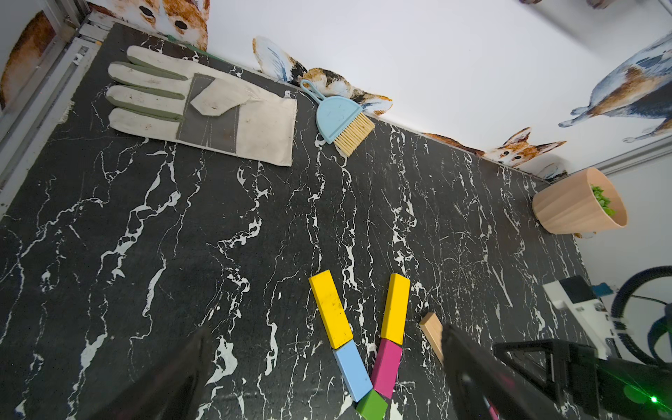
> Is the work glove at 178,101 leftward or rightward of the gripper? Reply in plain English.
Aligning the TCP with the work glove at 178,101 requires a shift to the left.
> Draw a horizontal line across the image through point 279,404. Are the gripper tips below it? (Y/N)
N.
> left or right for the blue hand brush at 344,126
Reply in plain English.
With the gripper as reference, the blue hand brush at 344,126 sits to the right.
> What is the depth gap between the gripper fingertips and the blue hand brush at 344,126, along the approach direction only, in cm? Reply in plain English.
Along the gripper's pointing direction, the blue hand brush at 344,126 lies ahead of the fingertips by 39.4 cm.
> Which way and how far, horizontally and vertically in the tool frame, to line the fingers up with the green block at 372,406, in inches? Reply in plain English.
To line the gripper up with the green block at 372,406 in its own frame, it should move 2.1 in right and 9.9 in down.
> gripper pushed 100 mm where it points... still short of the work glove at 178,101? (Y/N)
Y.
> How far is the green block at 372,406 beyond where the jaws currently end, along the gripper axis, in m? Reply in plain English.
The remaining forward travel before the fingers are even with the green block at 372,406 is 0.091 m.
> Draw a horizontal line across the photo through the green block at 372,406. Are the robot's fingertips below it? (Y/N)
N.
